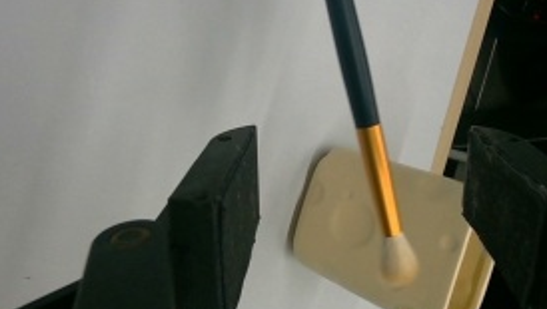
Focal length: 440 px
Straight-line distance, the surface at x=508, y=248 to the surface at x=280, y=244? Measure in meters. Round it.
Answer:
Estimated: 0.21 meters.
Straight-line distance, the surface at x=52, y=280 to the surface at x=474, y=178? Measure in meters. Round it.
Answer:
Estimated: 0.16 meters.
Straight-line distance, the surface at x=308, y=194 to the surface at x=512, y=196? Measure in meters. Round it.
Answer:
Estimated: 0.20 meters.
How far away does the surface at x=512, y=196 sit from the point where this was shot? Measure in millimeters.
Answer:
About 78 millimeters from the camera.
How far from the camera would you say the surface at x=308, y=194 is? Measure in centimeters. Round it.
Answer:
Close to 28 centimeters.
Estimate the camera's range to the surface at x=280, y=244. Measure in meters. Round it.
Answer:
Its depth is about 0.28 meters.
